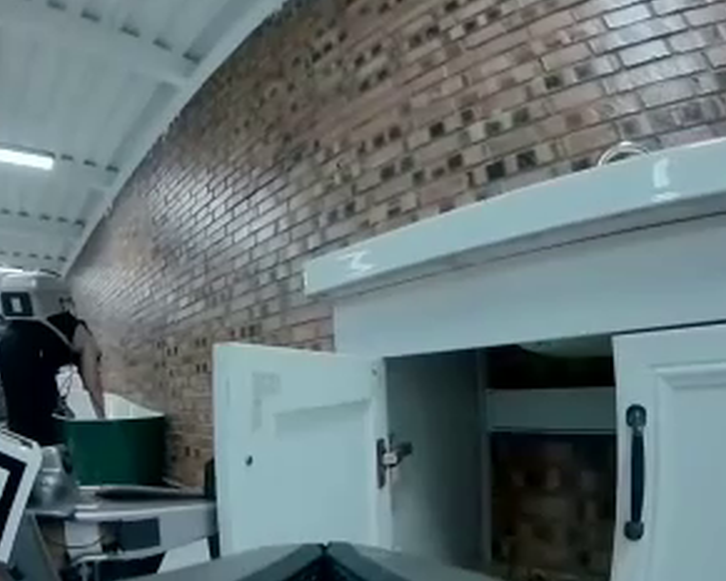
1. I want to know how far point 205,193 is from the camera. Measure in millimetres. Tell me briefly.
The range from the camera to point 205,193 is 1858 mm.
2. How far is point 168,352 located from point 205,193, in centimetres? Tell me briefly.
The direct distance between point 168,352 and point 205,193 works out to 91.0 cm.
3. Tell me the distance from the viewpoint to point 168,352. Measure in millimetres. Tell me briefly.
In camera coordinates, point 168,352 has a depth of 1954 mm.
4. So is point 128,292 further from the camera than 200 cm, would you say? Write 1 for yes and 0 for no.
1
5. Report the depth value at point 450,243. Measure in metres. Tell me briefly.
The depth of point 450,243 is 0.394 m.
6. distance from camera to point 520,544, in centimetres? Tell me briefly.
The camera sees point 520,544 at a depth of 69.9 cm.
